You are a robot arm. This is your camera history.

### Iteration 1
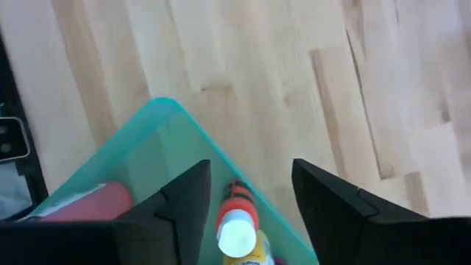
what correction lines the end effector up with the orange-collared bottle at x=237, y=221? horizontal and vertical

9 millimetres to the left, 59 millimetres down

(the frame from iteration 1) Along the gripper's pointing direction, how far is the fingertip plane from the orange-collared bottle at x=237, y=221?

around 34 millimetres


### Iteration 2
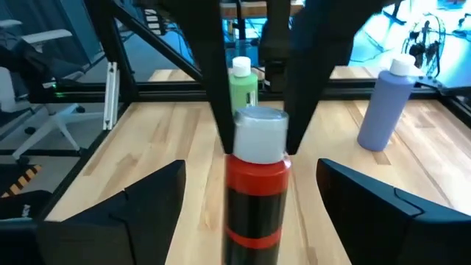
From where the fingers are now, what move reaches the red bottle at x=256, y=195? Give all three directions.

0 millimetres to the left, 11 millimetres down, 4 millimetres back

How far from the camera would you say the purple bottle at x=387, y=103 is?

around 370 millimetres


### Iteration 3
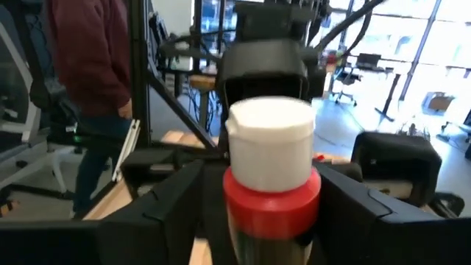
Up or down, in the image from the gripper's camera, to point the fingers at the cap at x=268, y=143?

up

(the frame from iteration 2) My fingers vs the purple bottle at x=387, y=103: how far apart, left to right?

227 millimetres to the right

